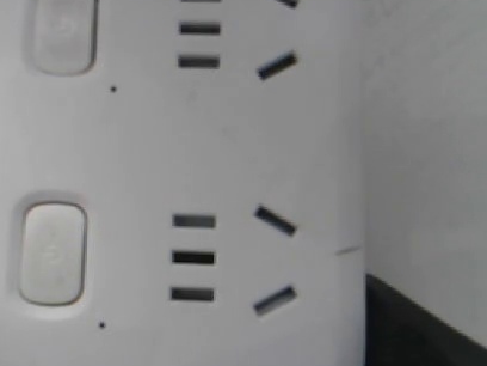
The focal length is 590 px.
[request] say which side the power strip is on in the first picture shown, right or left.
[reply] Left.
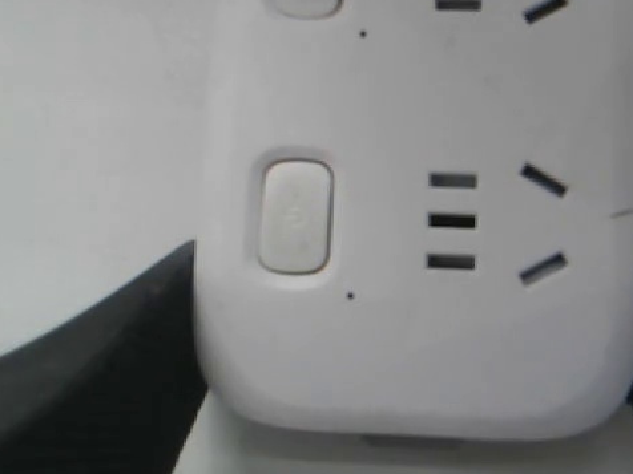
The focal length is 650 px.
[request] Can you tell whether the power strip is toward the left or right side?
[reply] Right.
